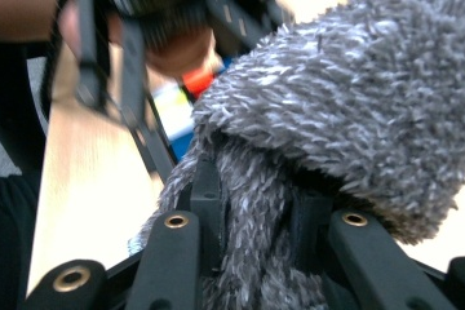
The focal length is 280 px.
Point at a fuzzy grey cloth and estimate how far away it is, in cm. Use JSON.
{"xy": [353, 116], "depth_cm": 6.6}
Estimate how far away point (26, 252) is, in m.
0.233
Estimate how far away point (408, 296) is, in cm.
4.6
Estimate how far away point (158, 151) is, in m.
0.131
